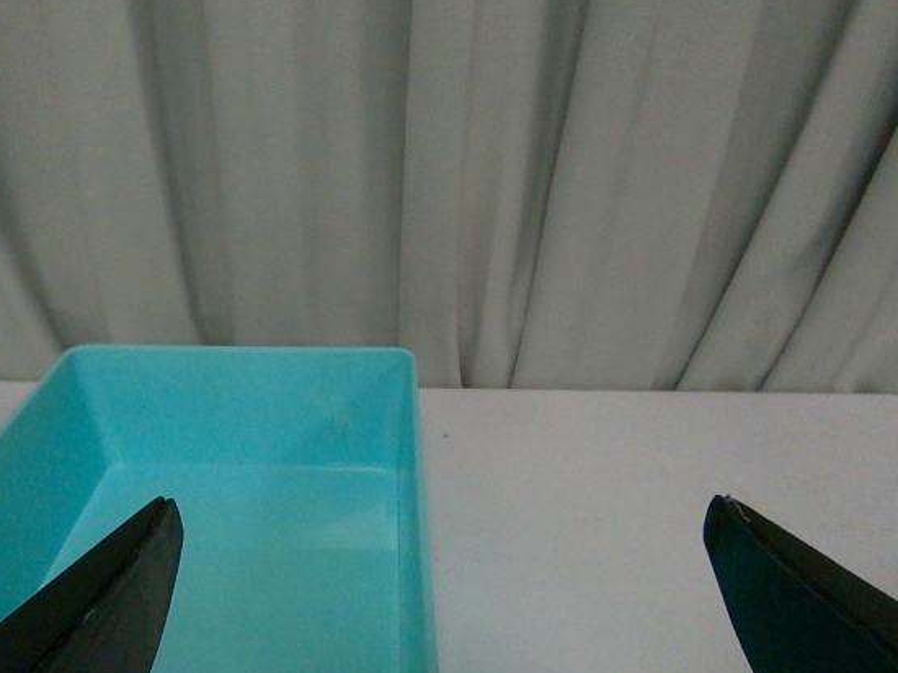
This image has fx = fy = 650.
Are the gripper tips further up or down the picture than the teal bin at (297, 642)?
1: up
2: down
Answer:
1: up
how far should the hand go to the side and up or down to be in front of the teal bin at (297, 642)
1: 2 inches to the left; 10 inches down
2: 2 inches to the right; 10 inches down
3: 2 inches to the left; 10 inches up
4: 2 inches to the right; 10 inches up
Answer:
1: 2 inches to the left; 10 inches down
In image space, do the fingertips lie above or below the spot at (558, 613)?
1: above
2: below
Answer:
1: above
